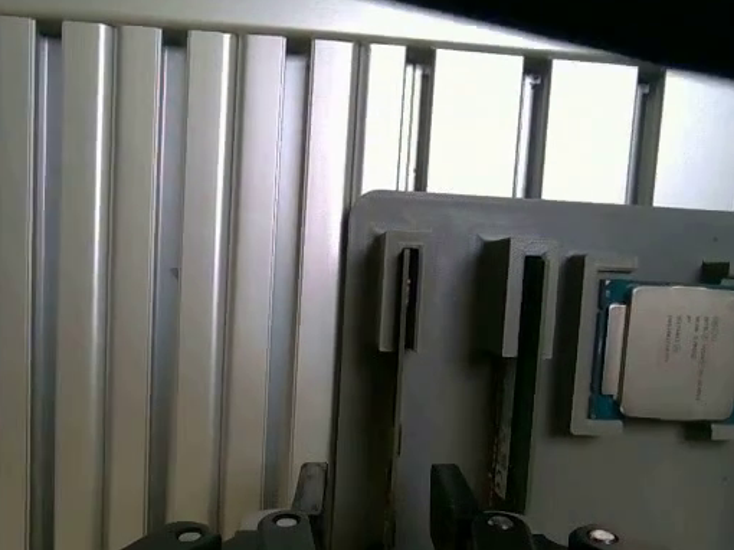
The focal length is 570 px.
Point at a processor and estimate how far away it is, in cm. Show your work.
Location: (677, 347)
Endpoints: (673, 420), (679, 285)
Size in the image = sqrt((679 - 673)^2 + (420 - 285)^2) = 135 px
Physical size ≈ 4.3 cm
Depth = focal length * physical size / size in the image = 570 * 4.3 / 135 = 18.2 cm
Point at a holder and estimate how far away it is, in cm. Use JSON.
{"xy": [626, 484], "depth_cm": 19.5}
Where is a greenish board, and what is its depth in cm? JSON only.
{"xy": [507, 426], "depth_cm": 18.0}
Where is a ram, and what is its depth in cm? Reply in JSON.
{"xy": [409, 300], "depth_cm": 16.9}
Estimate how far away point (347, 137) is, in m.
0.19
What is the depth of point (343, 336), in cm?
19.2
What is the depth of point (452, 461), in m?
0.19
